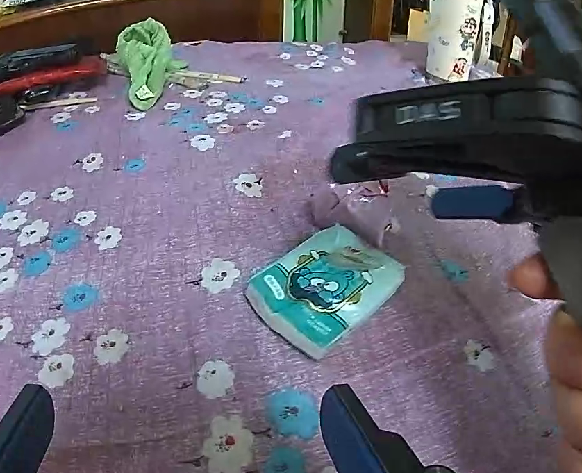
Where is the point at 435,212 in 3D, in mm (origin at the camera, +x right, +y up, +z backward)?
(90, 16, -256)

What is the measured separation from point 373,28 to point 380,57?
28.7cm

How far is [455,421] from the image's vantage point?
0.184m

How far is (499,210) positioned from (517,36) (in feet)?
11.512

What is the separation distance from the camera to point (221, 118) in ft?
1.338

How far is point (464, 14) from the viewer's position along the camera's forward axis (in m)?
0.514

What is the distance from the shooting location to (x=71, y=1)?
0.613m

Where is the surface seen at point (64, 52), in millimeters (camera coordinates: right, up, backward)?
(-250, 225, -417)

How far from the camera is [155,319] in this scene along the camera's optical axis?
0.692 feet

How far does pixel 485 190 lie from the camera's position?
22.5 centimetres

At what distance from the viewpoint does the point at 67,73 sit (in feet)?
1.392

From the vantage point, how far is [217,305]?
8.81 inches

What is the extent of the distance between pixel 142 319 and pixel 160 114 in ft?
0.876

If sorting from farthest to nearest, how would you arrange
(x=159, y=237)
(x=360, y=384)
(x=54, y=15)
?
(x=54, y=15)
(x=159, y=237)
(x=360, y=384)

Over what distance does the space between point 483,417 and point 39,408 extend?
196 millimetres

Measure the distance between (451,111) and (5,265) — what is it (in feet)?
0.843

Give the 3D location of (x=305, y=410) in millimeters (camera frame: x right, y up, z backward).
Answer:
(9, -78, -182)

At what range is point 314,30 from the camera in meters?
0.966

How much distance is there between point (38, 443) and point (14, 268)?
7.21 inches

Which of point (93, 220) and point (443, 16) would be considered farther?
point (443, 16)

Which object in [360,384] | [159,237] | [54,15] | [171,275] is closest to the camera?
[360,384]

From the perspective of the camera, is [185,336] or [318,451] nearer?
[318,451]
